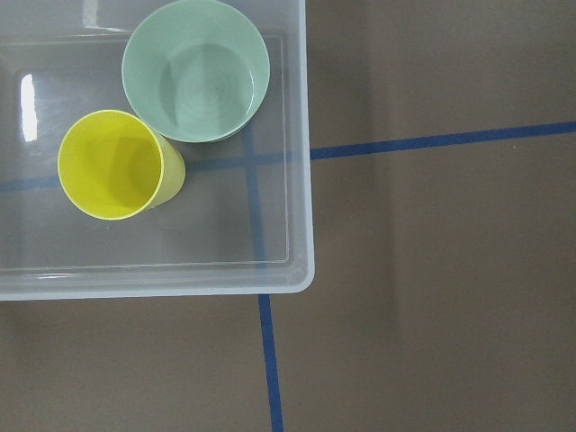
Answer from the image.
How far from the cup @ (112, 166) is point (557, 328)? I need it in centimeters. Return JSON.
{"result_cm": 41.7}
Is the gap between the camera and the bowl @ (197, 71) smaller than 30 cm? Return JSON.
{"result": false}
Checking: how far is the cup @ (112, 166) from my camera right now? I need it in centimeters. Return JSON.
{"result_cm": 35.4}
